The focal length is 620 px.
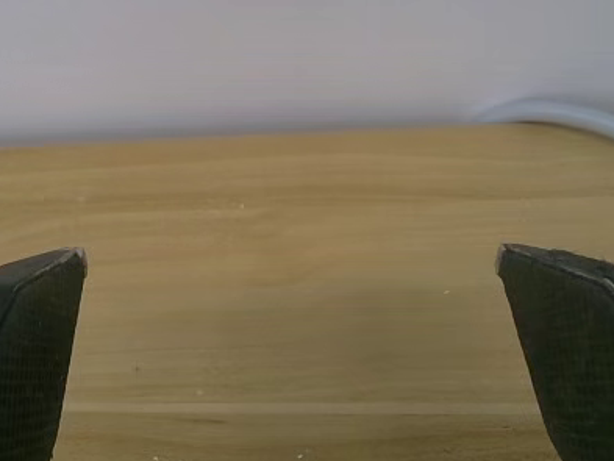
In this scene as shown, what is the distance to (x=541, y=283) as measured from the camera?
3.59 inches

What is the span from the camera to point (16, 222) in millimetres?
245

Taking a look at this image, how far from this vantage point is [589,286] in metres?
0.081

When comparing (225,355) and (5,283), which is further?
(225,355)

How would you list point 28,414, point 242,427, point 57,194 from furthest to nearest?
point 57,194 → point 242,427 → point 28,414

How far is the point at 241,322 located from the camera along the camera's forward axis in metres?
0.205

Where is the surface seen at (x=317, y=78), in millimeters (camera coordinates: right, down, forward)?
(4, -61, 250)

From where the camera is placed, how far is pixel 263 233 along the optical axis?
23.2 cm

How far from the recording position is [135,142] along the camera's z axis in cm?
26.8

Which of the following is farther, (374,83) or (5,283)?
(374,83)

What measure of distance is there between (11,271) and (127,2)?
0.550 ft

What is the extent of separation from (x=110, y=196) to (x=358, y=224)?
4.05 inches

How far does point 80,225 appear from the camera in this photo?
0.241 metres

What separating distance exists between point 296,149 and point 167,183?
55mm

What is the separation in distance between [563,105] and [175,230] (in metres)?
0.162

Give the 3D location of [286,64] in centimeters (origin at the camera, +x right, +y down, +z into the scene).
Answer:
(-0.9, -6.6, 24.5)

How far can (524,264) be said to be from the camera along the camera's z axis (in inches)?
3.80

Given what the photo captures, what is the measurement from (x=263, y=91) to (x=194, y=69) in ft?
0.097

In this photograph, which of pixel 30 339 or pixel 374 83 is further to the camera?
pixel 374 83

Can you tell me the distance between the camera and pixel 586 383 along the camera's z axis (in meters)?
0.080

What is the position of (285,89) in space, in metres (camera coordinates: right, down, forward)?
(-0.010, -0.058, 0.254)

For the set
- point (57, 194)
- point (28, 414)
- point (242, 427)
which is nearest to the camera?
point (28, 414)

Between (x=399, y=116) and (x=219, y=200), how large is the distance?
8.6 centimetres
